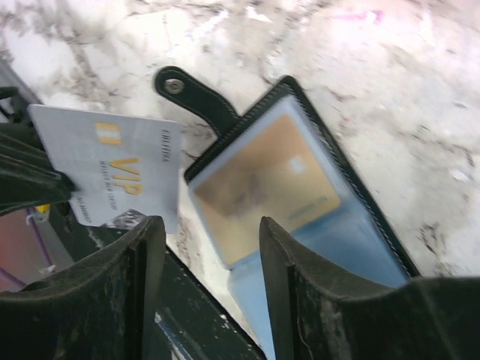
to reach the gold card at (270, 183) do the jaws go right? Yep
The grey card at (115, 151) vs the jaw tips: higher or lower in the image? Higher
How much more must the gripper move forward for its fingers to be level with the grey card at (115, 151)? 0.010 m
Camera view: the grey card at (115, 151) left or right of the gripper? Left
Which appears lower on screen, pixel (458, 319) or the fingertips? Pixel (458, 319)
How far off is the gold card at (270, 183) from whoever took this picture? 0.177 m
